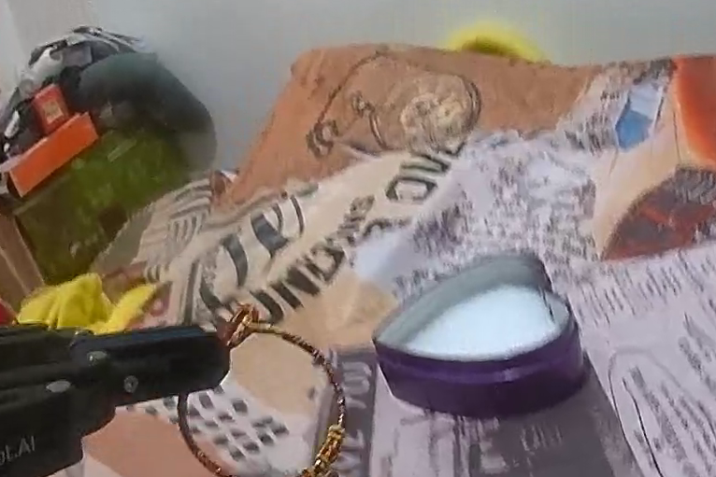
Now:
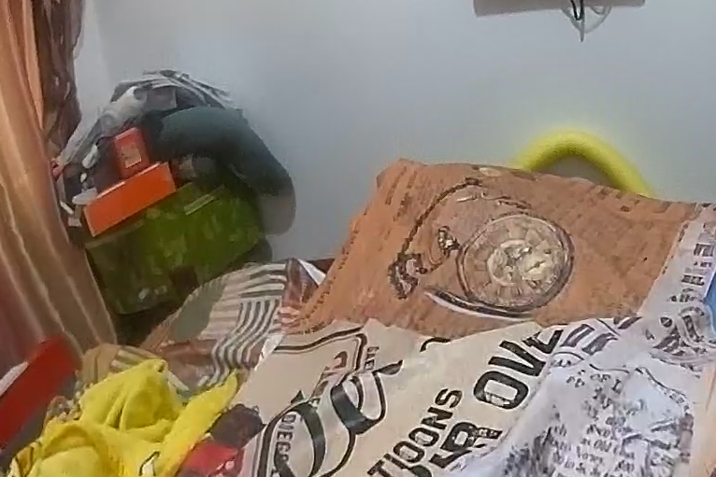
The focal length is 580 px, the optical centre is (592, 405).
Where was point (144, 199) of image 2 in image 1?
[68, 150]
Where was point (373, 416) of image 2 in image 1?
[292, 234]
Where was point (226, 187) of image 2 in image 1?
[147, 129]
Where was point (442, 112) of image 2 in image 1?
[353, 25]
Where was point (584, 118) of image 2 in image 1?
[494, 14]
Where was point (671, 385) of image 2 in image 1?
[572, 164]
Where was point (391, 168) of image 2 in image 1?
[303, 57]
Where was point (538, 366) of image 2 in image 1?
[445, 166]
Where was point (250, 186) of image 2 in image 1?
[170, 126]
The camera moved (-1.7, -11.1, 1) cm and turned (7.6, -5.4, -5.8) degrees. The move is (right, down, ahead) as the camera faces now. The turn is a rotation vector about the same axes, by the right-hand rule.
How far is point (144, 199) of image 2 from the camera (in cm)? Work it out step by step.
Match in image 1: (68, 150)
Lens distortion: too large to triangulate
Depth by eye ≈ 111.7 cm
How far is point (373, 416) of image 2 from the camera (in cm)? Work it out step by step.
Match in image 1: (292, 234)
Lens distortion: too large to triangulate
Depth by eye ≈ 43.3 cm
